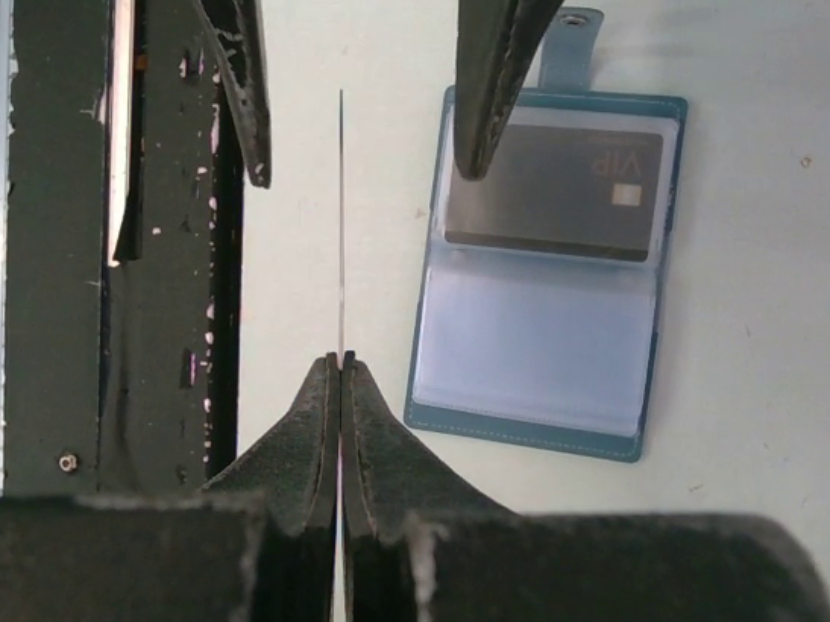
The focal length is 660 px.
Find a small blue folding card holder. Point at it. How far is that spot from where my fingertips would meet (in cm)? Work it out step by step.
Where the fingertips would meet: pixel (340, 373), depth ~ 14.9 cm
Small blue folding card holder: pixel (536, 340), depth ~ 28.3 cm
Ahead = object depth - fingertip depth = 28.3 - 14.9 = 13.4 cm
Right of the fingertips ~ 8.3 cm
Down from the fingertips ~ 0.1 cm
Straight-line distance = sqrt(ahead**2 + right**2 + down**2) = sqrt(13.4**2 + 8.3**2 + 0.1**2) = 15.8 cm
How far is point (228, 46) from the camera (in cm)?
12.5
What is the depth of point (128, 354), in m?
0.335
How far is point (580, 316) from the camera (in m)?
0.278
